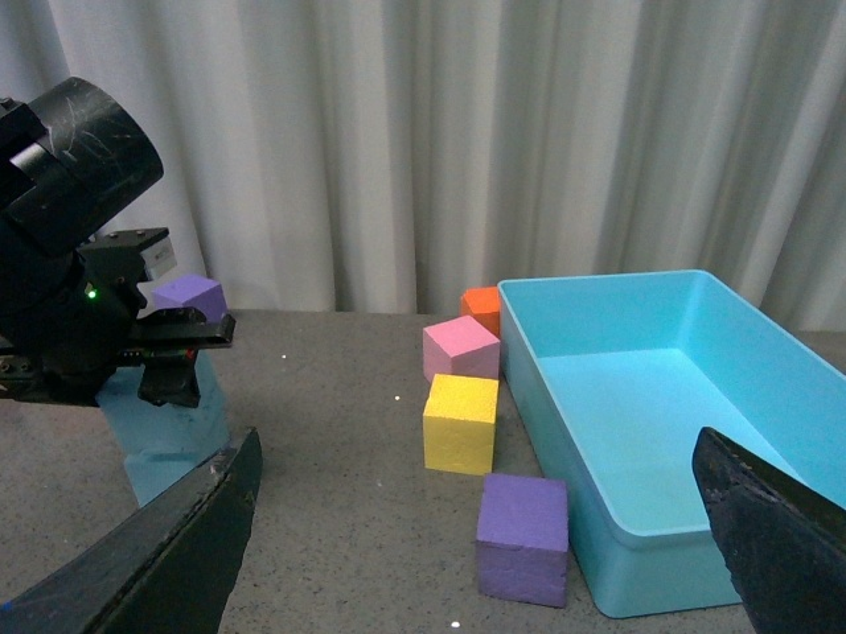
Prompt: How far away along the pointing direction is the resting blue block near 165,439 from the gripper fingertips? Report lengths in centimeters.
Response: about 21 cm

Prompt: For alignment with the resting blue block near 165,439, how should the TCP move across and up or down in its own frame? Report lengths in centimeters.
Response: left 19 cm / down 19 cm

